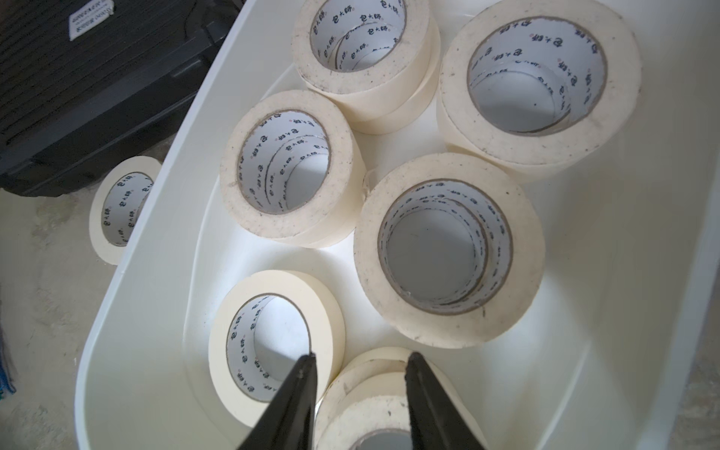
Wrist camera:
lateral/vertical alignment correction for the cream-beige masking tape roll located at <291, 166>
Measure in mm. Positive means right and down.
(-74, -19)
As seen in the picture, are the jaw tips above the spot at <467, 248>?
no
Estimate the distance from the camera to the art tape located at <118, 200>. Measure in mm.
302
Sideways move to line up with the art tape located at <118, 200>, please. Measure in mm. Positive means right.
-289
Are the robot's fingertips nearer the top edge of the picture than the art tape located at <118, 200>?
no
